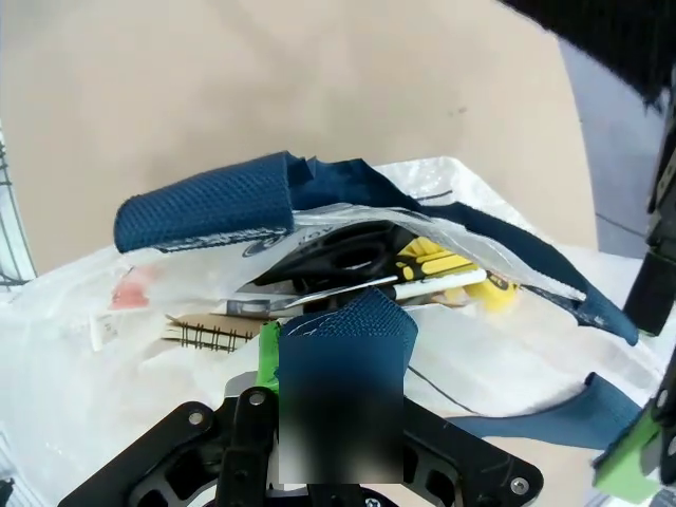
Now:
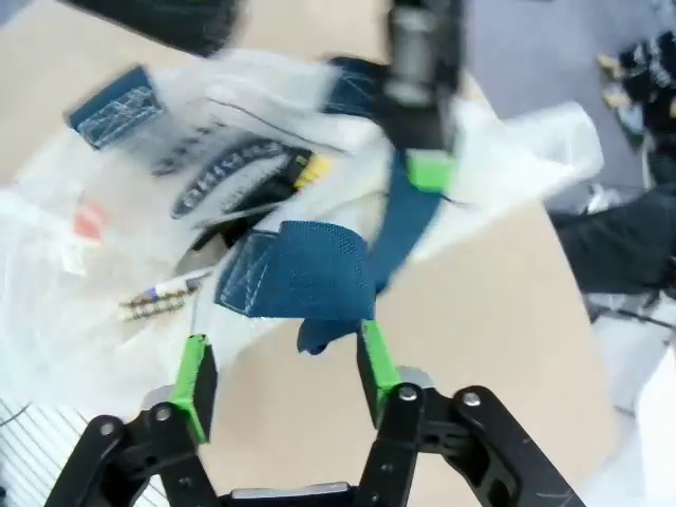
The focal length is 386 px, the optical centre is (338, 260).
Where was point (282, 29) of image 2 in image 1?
[421, 27]
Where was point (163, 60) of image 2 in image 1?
[272, 14]
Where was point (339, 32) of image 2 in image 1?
[481, 55]
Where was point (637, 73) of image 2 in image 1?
out of view
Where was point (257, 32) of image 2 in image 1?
[392, 20]
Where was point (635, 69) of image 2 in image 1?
out of view
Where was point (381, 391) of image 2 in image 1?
on the gripper
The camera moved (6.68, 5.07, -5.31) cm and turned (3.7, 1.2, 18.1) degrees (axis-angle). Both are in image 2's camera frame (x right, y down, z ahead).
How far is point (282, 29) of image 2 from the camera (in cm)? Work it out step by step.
Match in image 1: (421, 27)
Lens distortion: too large to triangulate
Estimated depth ≈ 38.1 cm
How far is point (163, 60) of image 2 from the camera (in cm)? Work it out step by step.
Match in image 1: (272, 14)
Lens distortion: too large to triangulate
Estimated depth ≈ 35.7 cm
